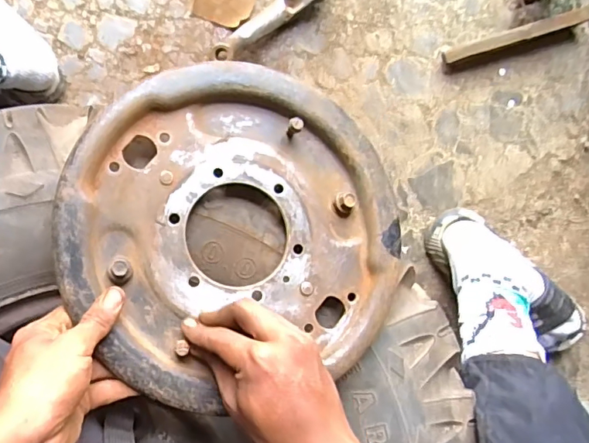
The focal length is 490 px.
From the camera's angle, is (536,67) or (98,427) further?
(536,67)

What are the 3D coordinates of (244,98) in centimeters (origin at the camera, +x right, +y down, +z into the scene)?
(-4.6, -10.7, 44.2)

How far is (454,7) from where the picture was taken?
74.9cm

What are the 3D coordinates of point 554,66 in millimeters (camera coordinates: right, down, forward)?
(368, -218, 783)

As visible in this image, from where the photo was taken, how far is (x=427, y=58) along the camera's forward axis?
2.405 feet

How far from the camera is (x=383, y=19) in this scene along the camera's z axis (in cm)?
72.4

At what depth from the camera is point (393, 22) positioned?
72.7 cm

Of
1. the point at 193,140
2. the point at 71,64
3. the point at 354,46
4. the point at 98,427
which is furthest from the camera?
the point at 354,46

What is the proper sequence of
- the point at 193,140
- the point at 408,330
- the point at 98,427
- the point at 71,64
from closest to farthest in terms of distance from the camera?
the point at 98,427, the point at 193,140, the point at 408,330, the point at 71,64

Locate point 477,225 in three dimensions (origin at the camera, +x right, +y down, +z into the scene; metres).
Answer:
(0.236, 0.008, 0.684)

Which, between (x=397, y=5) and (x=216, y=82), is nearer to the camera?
(x=216, y=82)

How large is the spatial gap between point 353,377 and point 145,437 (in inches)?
8.49

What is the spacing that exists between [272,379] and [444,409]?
252mm

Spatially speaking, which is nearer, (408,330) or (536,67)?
(408,330)

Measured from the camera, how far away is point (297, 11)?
66.9cm

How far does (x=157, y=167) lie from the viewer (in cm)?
41.7

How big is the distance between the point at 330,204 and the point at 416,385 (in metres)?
0.196

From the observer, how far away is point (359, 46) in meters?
0.715

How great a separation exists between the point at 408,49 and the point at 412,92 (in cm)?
6.0

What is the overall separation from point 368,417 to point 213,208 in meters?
0.249

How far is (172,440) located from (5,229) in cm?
25.9

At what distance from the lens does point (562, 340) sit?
72.1cm

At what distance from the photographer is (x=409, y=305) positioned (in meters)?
0.513
